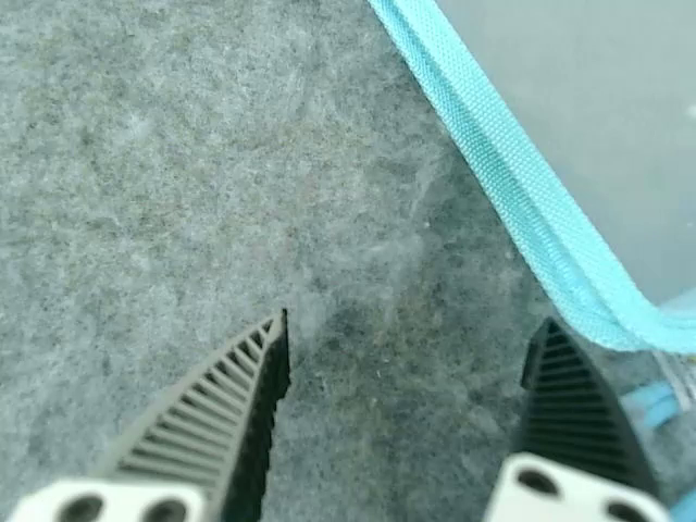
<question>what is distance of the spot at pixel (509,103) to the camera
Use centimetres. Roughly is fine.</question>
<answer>Approximately 17 centimetres.</answer>
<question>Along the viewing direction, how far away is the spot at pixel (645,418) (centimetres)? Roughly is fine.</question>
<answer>15 centimetres, roughly.</answer>
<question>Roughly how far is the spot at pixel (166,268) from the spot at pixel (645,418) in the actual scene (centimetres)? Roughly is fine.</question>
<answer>About 15 centimetres apart.</answer>
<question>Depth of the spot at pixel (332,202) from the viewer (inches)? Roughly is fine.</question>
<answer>6 inches, roughly.</answer>
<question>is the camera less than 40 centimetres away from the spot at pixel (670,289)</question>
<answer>yes</answer>
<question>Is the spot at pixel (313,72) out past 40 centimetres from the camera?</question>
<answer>no</answer>
